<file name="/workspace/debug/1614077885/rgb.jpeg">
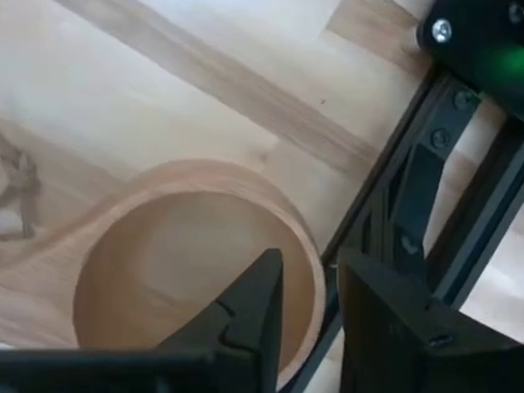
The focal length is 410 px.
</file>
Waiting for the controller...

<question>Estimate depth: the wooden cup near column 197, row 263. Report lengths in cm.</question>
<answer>19.6cm</answer>
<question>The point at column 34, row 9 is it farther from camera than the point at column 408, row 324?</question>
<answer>yes</answer>
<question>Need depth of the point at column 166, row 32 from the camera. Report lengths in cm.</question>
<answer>18.1cm</answer>
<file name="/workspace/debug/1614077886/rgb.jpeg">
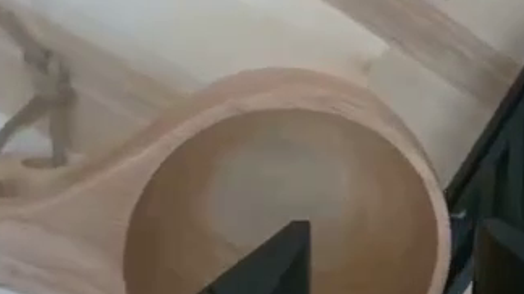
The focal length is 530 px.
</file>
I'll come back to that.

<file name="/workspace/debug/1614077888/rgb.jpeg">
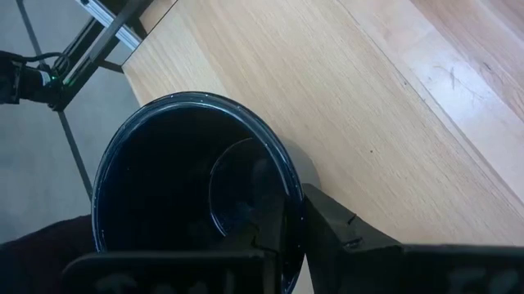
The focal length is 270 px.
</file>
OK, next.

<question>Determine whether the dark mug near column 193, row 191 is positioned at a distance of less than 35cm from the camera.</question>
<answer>yes</answer>
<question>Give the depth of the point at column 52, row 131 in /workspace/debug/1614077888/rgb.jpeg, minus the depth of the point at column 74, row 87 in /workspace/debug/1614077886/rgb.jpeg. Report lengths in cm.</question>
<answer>153.6cm</answer>
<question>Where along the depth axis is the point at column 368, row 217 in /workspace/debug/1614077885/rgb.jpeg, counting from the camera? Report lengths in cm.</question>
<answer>19.1cm</answer>
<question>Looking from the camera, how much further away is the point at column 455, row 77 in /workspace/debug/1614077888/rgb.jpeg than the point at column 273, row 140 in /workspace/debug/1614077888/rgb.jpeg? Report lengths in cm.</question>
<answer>18.1cm</answer>
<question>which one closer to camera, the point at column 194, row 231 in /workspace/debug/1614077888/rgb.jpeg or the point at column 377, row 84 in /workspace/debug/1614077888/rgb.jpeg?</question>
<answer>the point at column 194, row 231 in /workspace/debug/1614077888/rgb.jpeg</answer>
